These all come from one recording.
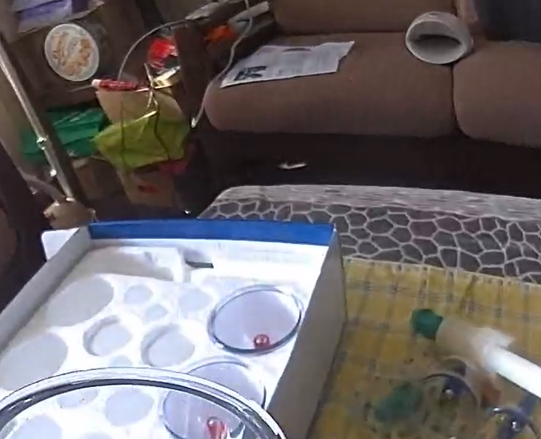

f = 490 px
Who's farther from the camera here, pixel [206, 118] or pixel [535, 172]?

pixel [206, 118]

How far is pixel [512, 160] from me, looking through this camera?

99.5 centimetres

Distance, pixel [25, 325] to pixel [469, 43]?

117.7 centimetres

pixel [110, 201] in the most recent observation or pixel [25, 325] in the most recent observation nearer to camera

pixel [25, 325] in the most recent observation

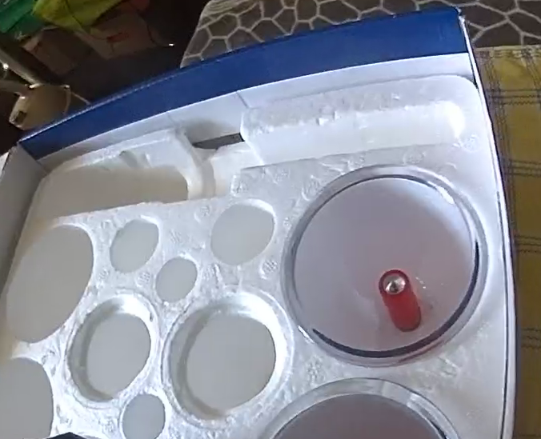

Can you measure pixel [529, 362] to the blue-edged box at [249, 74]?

18.1 centimetres

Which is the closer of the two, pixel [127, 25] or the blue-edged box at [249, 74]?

the blue-edged box at [249, 74]

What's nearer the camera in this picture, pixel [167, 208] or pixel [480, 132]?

pixel [480, 132]

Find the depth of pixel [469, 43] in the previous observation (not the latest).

112.8 centimetres

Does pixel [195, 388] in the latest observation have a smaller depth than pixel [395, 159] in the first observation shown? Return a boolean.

true

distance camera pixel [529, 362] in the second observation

19.8 centimetres

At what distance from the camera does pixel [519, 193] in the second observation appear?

24.1 centimetres

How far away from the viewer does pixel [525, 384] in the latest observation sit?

19.3 centimetres

